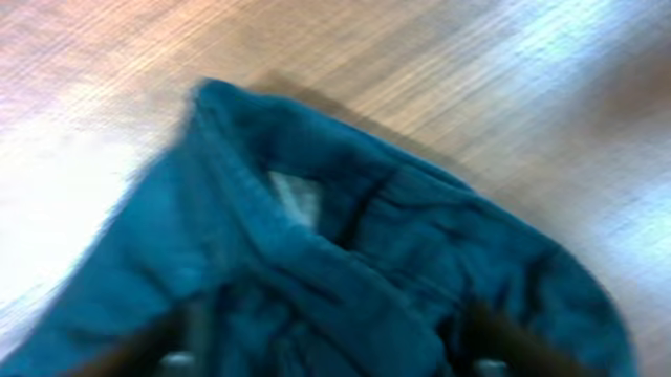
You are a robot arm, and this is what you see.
How far should the hand move laterally to line up with the navy garment seen at column 339, row 289?
right: 0.2 cm
What depth would a depth sensor at the camera report for the navy garment seen at column 339, row 289?
around 12.4 cm
